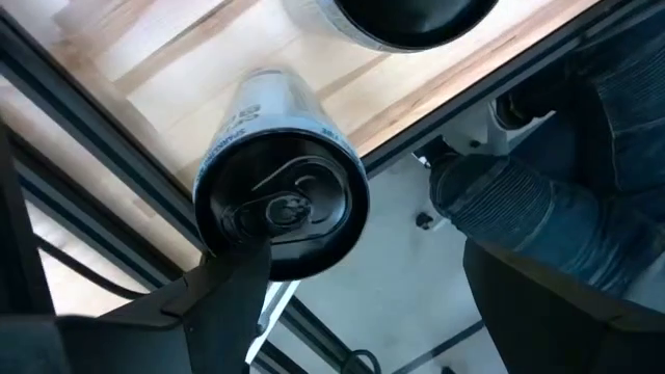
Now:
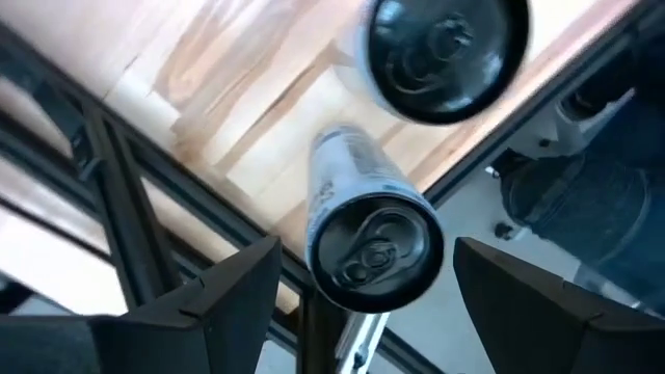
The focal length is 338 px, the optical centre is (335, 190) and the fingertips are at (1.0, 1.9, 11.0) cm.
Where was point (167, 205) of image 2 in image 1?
[37, 118]
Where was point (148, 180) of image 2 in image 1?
[6, 78]
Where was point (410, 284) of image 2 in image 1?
[318, 254]
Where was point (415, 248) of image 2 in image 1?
[332, 215]
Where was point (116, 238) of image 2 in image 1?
out of view
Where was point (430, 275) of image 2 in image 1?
[344, 249]
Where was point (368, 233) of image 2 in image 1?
[283, 181]
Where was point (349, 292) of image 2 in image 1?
[236, 243]
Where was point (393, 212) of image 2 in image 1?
[320, 163]
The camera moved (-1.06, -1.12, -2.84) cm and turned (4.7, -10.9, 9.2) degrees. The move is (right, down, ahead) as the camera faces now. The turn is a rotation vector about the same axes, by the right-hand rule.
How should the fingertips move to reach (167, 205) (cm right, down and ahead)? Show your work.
Same point in image 1: (37, 118)
Lens distortion: small
Without the rotation = (37, 118) rotated by (-4.7, 10.9, -9.2) degrees = (133, 191)
Shift in x = 133 − 167 = -34 px
Pixels from centre = 133 − 335 = -202 px
Depth = (focal length × move right − pixels from centre × move ahead) ÷ shift = (338 × (-1.06) − (-202) × (-2.84)) ÷ (-34) = (-358.28 − 573.68) ÷ (-34) = -931.96 ÷ (-34) = 27.4 cm
Right of the camera = (x − centre x) × depth ÷ focal length = (167 − 335) × 27.4 ÷ 338 = -13.6 cm
Down from the camera = (y − centre y) × depth ÷ focal length = (205 − 190) × 27.4 ÷ 338 = 1.2 cm
From the fingertips = (right, down, depth) − fingertips = (-13.6, 1.2, 27.4) − (1.0, 1.9, 11.0) = (-14.6, -0.7, 16.4) cm
Would closing now pinch that exact spot? no
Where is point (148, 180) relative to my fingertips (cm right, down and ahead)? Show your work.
Same point in image 1: (6, 78)
Lens distortion: small
Without the rotation = (6, 78) rotated by (-4.7, 10.9, -9.2) degrees = (108, 162)
Shift in x = 108 − 148 = -40 px
Pixels from centre = 108 − 335 = -227 px
Depth = (focal length × move right − pixels from centre × move ahead) ÷ shift = (338 × (-1.06) − (-227) × (-2.84)) ÷ (-40) = (-358.28 − 644.68) ÷ (-40) = -1002.96 ÷ (-40) = 25.1 cm
Right of the camera ≈ -14.1 cm
Down from the camera ≈ -0.8 cm
From the fingertips = (right, down, depth) − fingertips = (-14.1, -0.8, 25.1) − (1.0, 1.9, 11.0) = (-15.1, -2.7, 14.1) cm
Would closing now pinch that exact spot? no
